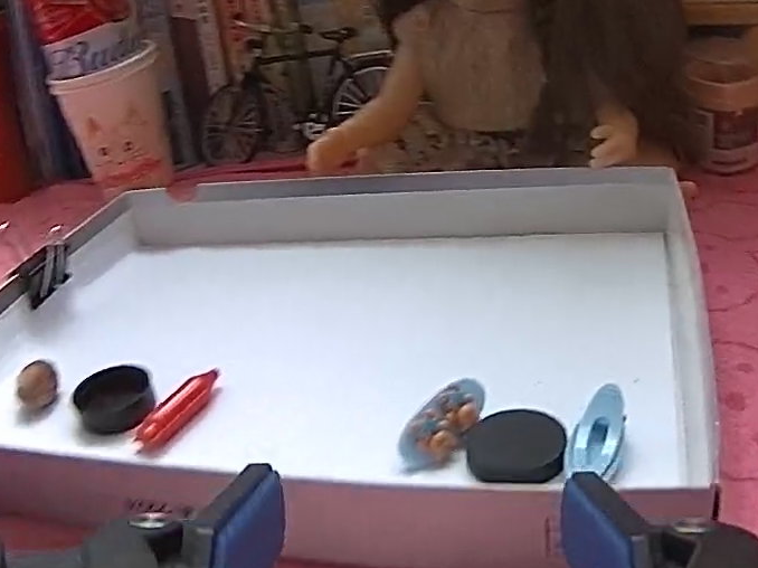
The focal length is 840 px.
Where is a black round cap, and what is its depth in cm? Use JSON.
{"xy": [518, 446], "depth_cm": 26.1}
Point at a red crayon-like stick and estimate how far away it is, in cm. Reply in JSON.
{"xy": [189, 400], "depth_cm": 30.1}
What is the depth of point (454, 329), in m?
0.343
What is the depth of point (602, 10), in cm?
39.9
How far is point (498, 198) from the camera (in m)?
0.408
